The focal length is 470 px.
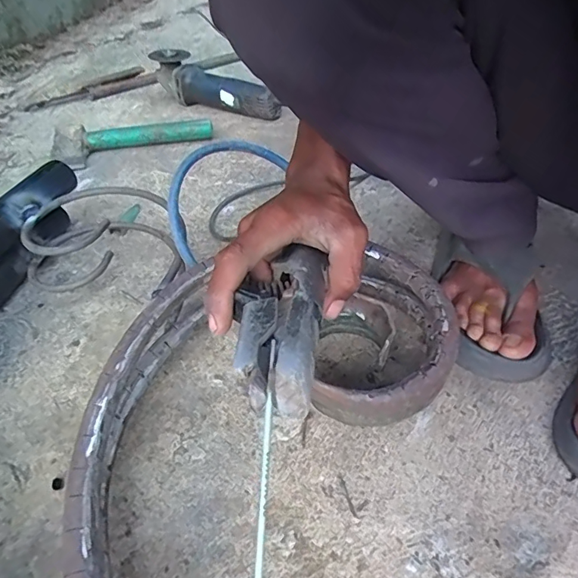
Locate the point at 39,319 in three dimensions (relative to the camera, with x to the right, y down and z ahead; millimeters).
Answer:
(-270, 33, 512)

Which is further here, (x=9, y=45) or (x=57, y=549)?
(x=9, y=45)

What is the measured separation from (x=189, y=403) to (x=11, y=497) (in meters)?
0.150

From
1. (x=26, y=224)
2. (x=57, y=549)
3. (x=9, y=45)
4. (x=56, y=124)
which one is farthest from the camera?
(x=9, y=45)

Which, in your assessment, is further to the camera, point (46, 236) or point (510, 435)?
point (46, 236)

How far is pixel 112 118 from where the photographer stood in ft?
3.119

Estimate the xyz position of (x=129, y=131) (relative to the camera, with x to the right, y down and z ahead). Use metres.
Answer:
(-0.273, -0.269, 0.807)

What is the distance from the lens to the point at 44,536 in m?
0.344

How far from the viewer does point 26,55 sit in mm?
1282

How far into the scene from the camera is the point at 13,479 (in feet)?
1.237

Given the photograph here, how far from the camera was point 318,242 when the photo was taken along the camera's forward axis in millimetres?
319

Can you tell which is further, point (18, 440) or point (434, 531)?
point (18, 440)

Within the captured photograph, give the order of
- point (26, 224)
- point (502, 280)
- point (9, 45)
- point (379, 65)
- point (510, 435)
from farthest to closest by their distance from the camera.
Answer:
point (9, 45) → point (26, 224) → point (502, 280) → point (510, 435) → point (379, 65)

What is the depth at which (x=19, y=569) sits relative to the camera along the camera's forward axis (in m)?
0.329

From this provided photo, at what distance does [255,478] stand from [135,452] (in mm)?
103

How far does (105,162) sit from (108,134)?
0.049 meters

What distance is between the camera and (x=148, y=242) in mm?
609

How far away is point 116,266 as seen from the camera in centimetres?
57.7

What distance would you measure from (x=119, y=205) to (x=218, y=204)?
145mm

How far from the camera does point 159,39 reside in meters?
1.405

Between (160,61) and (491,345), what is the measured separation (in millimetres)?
854

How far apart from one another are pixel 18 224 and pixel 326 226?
376 millimetres

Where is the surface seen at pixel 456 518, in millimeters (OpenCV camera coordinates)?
(121, 166, 342)
